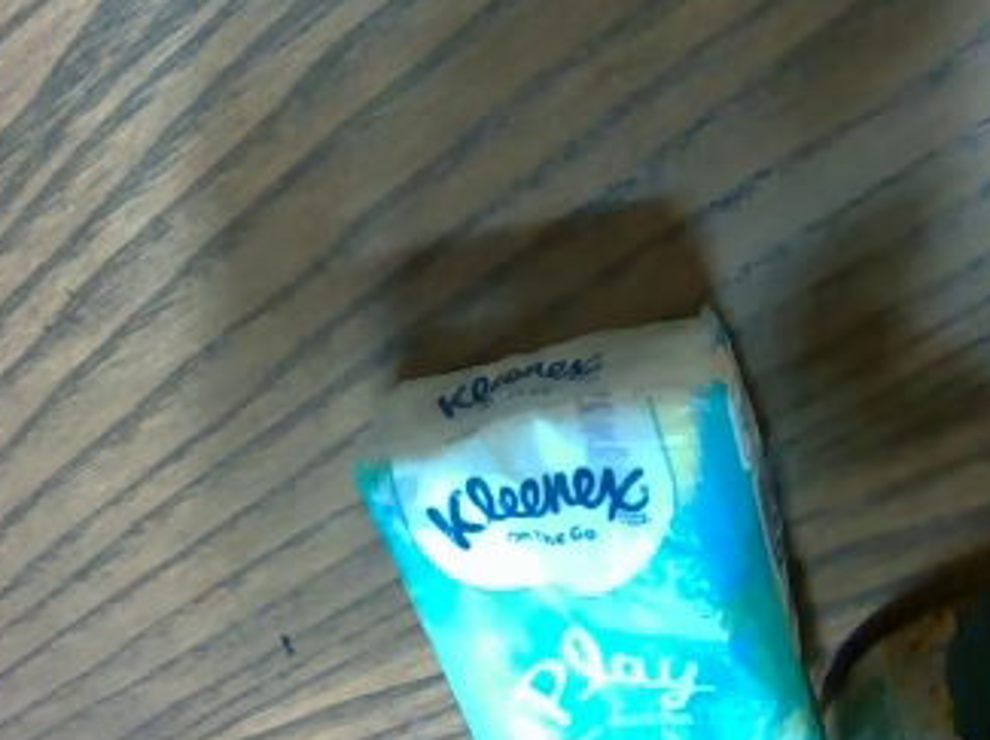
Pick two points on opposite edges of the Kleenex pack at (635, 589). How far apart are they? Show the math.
Physical span ≈ 4.9 cm
Endpoints: (434, 638), (778, 556)
Span in pixels = √((778 − 434)² + (638 − 556)²) = 354 px
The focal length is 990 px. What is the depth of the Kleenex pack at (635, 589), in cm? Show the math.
Depth = focal length × physical span / span in pixels = 990 × 4.9 / 354 = 13.7 cm
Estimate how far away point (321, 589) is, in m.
0.177
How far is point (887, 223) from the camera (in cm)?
13.6
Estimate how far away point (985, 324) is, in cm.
13.9
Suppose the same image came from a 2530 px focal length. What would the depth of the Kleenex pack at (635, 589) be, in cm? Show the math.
Depth = focal length × physical span / span in pixels = 2530 × 4.9 / 354 = 35.0 cm
